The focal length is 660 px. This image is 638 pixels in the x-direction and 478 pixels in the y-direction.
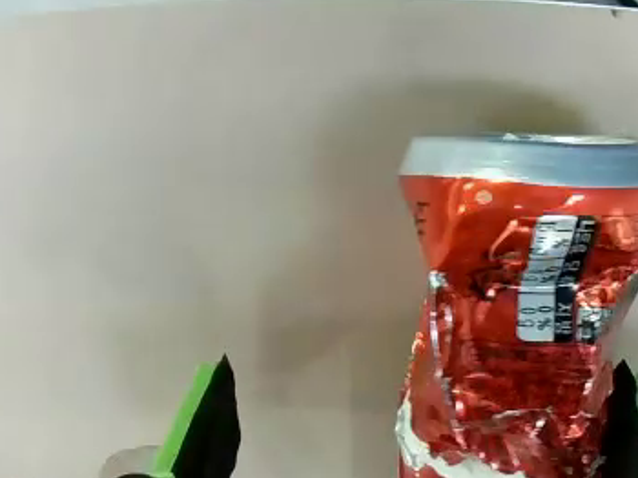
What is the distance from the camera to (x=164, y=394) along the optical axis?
16.1cm

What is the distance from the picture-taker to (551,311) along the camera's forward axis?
111 mm

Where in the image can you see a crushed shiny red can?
(522, 362)

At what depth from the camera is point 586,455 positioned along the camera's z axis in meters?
0.12

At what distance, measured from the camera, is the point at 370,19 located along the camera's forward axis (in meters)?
0.14

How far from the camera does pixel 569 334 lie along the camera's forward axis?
11.2 cm
